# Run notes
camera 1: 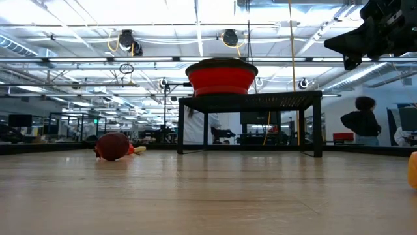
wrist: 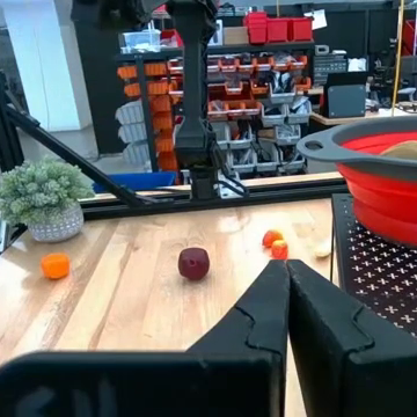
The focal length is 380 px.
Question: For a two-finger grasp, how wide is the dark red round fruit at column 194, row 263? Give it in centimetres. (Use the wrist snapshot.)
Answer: 4.4cm

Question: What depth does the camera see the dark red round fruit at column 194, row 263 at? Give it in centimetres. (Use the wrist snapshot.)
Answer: 52.0cm

